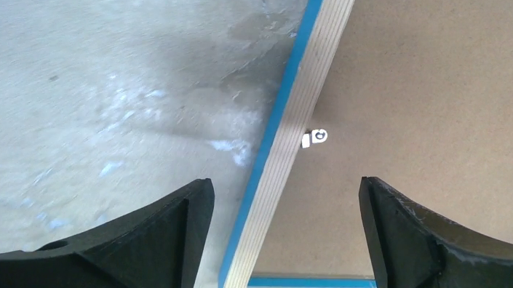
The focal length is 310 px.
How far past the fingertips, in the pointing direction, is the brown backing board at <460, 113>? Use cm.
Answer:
6.5 centimetres
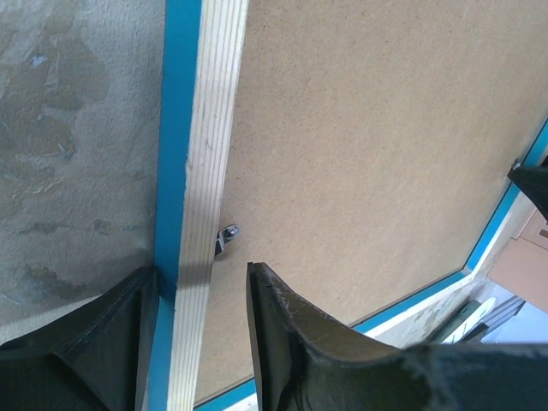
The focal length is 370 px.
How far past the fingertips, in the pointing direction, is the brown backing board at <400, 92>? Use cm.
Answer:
7.8 centimetres
